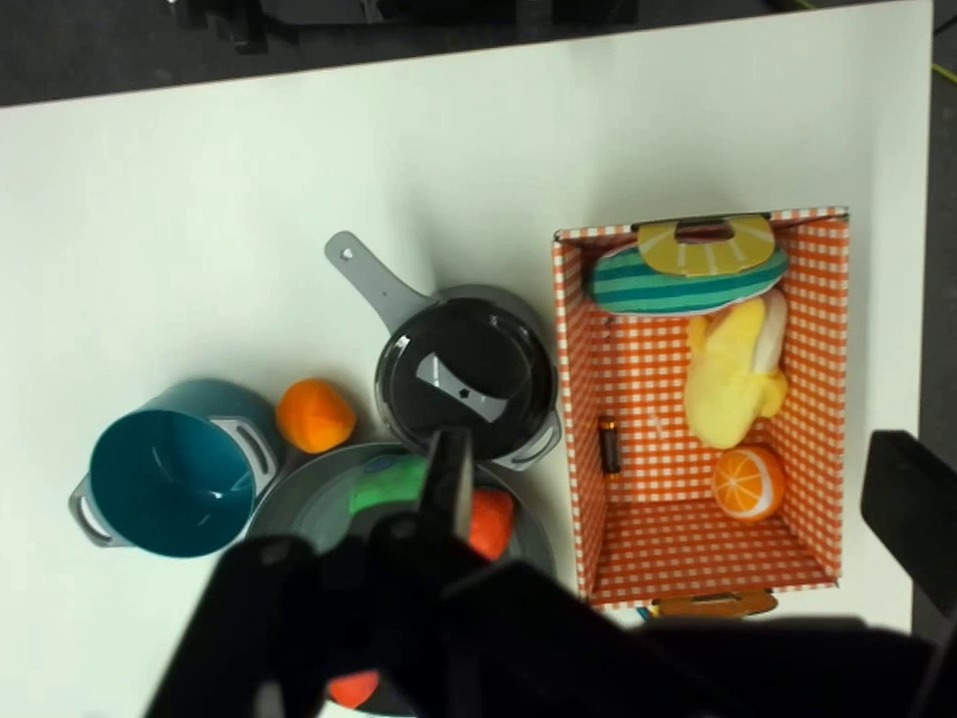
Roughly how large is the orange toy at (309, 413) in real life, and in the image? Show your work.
Real span ≈ 5.6 cm
Edge pixels: (287, 391), (340, 444)
Span in the image = √((340 - 287)² + (444 - 391)²) = 75 px
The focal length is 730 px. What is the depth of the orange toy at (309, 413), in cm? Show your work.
Depth = focal length · real span / span in the image = 730 · 5.6 / 75 = 54.5 cm
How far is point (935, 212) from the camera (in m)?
1.335
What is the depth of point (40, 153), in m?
0.522
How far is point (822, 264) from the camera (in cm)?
45.8
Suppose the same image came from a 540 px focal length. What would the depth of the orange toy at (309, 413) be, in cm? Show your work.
Depth = focal length · real span / span in the image = 540 · 5.6 / 75 = 40.3 cm
